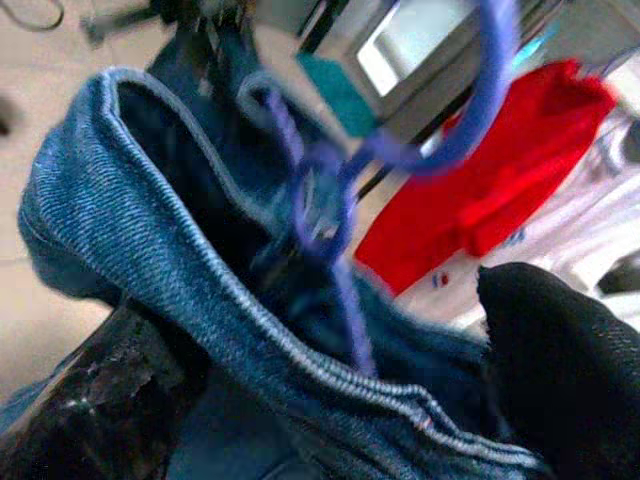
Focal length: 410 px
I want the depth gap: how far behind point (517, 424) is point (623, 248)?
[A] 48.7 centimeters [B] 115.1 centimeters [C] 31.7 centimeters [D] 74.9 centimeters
A
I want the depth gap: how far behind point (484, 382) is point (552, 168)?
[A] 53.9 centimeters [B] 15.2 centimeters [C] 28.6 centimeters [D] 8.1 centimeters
A
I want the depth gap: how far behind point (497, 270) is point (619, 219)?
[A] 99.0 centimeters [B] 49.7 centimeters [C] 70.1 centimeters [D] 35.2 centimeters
B
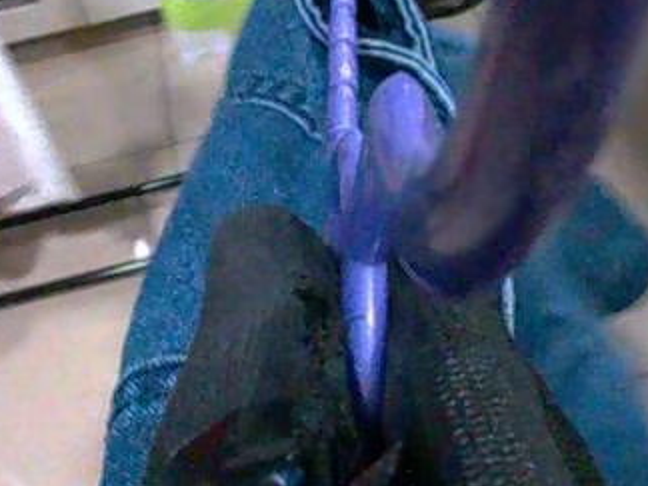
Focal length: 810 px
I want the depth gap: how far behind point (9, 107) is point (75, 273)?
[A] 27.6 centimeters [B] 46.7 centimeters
A
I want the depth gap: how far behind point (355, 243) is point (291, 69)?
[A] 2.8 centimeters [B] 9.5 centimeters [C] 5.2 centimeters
C
